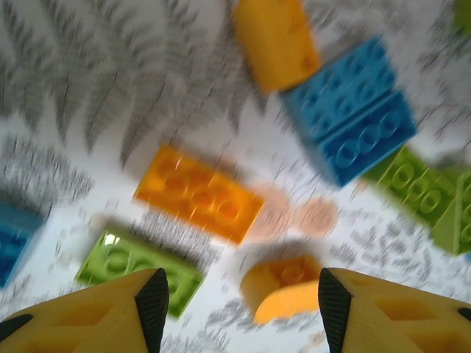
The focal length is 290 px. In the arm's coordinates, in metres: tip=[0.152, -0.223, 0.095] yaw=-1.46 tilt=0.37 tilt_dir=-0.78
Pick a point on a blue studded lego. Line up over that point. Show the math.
Blue studded lego: pixel (18, 224)
Where the gripper would land: (207, 216)
Offset right in the image ≈ -0.089 m
Offset up in the image ≈ 0.006 m, ignoring height (the point only appears below the landing spot because of the viewpoint)
Image right, in the arm's axes = (cos(yaw), sin(yaw)) = (cos(-1.46), sin(-1.46)) = (0.111, -0.994)
Image up, in the arm's axes = (-sin(yaw), cos(yaw)) = (0.994, 0.111)
Move = offset right · image right + offset up · image up = -0.089 · (0.111, -0.994) + 0.006 · (0.994, 0.111) = (-0.004, 0.089) m
Target = tip + move = (0.152, -0.223) + (-0.004, 0.089) = (0.148, -0.134) m
Distance to move = √((-0.004)² + 0.089²) = 0.089 m
Lined up to begin with (within 0.02 m)? 0.089 ≥ 0.02, so no
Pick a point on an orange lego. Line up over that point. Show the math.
Orange lego: pixel (179, 185)
Where the gripper would land: (207, 216)
Offset right in the image ≈ -0.014 m
Offset up in the image ≈ 0.018 m
Image right, in the arm's axes = (cos(yaw), sin(yaw)) = (cos(-1.46), sin(-1.46)) = (0.111, -0.994)
Image up, in the arm's axes = (-sin(yaw), cos(yaw)) = (0.994, 0.111)
Move = offset right · image right + offset up · image up = -0.014 · (0.111, -0.994) + 0.018 · (0.994, 0.111) = (0.016, 0.016) m
Target = tip + move = (0.152, -0.223) + (0.016, 0.016) = (0.168, -0.207) m
Distance to move = √(0.016² + 0.016²) = 0.023 m
Lined up to begin with (within 0.02 m)? 0.023 ≥ 0.02, so no
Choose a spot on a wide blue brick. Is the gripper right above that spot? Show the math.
Wide blue brick: pixel (322, 104)
Where the gripper would land: (207, 216)
Offset right in the image ≈ 0.067 m
Offset up in the image ≈ 0.057 m
Image right, in the arm's axes = (cos(yaw), sin(yaw)) = (cos(-1.46), sin(-1.46)) = (0.111, -0.994)
Image up, in the arm's axes = (-sin(yaw), cos(yaw)) = (0.994, 0.111)
Move = offset right · image right + offset up · image up = 0.067 · (0.111, -0.994) + 0.057 · (0.994, 0.111) = (0.064, -0.060) m
Target = tip + move = (0.152, -0.223) + (0.064, -0.060) = (0.216, -0.283) m
Distance to move = √(0.064² + (-0.060)²) = 0.088 m
Lined up (within 0.02 m)? 0.088 ≥ 0.02, so no
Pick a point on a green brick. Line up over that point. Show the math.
Green brick: pixel (118, 255)
Where the gripper would land: (207, 216)
Offset right in the image ≈ -0.049 m
Offset up in the image ≈ -0.021 m
Image right, in the arm's axes = (cos(yaw), sin(yaw)) = (cos(-1.46), sin(-1.46)) = (0.111, -0.994)
Image up, in the arm's axes = (-sin(yaw), cos(yaw)) = (0.994, 0.111)
Move = offset right · image right + offset up · image up = -0.049 · (0.111, -0.994) + (-0.021) · (0.994, 0.111) = (-0.026, 0.046) m
Target = tip + move = (0.152, -0.223) + (-0.026, 0.046) = (0.126, -0.177) m
Distance to move = √((-0.026)² + 0.046²) = 0.053 m
Lined up to begin with (within 0.02 m)? 0.053 ≥ 0.02, so no
